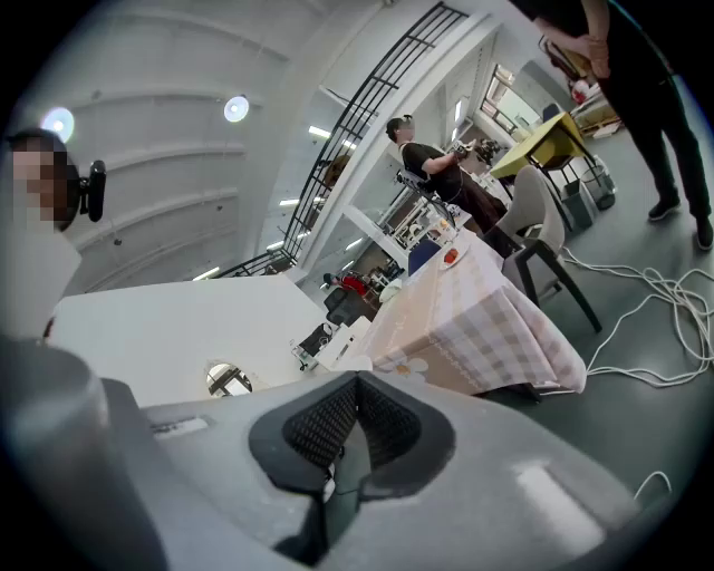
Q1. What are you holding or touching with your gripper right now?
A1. I don't see anything held in my gripper.

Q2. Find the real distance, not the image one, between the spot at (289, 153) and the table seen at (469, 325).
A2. About 526cm, straight-line.

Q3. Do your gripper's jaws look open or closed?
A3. Closed, with the tips together

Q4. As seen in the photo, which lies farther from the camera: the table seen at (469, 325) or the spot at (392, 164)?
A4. My answer is the spot at (392, 164).

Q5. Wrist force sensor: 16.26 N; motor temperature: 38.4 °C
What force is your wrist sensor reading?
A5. 16.26 N

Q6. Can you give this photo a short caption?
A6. Gripper's view of a busy workshop with a checked tablecloth

